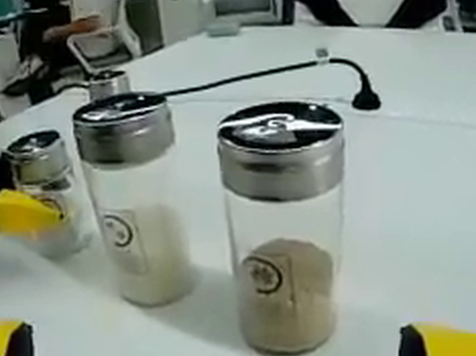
A laser rangefinder at the camera fires one pulse that strikes both the shiny metal shaker lid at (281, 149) and the bottle at (41, 163). Does the reflection off the shiny metal shaker lid come back earlier?
Yes
Reading the objects left to right like words in a sentence, does the shiny metal shaker lid come after or before the bottle at (41, 163)?
After
To make the bottle at (41, 163)'s bounding box enclose the shiny metal shaker lid as well, do you extend it on the right or left side?
Right
A rope from the camera is just long enough to reach the bottle at (41, 163). Would it reach the shiny metal shaker lid too?
Yes
